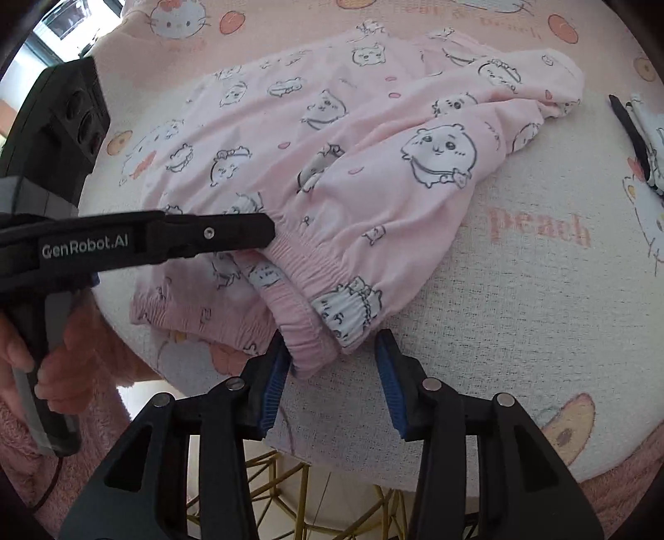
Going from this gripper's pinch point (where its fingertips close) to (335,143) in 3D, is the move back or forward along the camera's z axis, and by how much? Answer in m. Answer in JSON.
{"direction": "forward", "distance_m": 0.035}

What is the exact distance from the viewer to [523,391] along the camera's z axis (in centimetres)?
10.2

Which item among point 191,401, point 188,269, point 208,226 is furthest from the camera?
point 188,269

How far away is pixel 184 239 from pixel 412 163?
127mm

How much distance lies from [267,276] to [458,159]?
0.130 metres

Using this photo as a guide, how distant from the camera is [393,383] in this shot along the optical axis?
0.307 ft

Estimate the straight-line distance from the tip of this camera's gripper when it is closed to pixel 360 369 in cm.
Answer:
2.6

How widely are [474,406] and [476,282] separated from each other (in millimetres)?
79

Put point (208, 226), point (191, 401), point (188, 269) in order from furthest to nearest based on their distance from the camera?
point (188, 269), point (208, 226), point (191, 401)

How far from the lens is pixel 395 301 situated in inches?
4.81

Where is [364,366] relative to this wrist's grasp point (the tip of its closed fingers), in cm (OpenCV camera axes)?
(1.8, 1.5, 1.1)

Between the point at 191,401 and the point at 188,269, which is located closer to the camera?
the point at 191,401

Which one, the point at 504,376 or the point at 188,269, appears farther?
the point at 188,269

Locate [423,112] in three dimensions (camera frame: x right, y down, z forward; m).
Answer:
(0.068, -0.121, 0.150)

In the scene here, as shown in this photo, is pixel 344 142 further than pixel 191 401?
Yes

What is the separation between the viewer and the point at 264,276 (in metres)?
0.131

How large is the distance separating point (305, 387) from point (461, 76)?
0.886 ft

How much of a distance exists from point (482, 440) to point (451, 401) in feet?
0.067

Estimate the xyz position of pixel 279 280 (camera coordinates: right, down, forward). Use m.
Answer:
(-0.026, 0.002, 0.128)

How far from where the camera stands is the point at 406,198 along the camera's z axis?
0.420ft

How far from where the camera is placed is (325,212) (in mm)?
137

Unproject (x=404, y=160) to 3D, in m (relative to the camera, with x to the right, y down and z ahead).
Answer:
(0.043, -0.068, 0.133)

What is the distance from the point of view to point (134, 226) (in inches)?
3.14

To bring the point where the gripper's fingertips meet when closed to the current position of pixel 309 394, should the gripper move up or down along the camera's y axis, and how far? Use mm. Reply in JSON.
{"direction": "down", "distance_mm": 37}

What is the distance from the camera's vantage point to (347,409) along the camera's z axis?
0.139 meters

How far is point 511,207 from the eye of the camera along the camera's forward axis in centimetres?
13.2
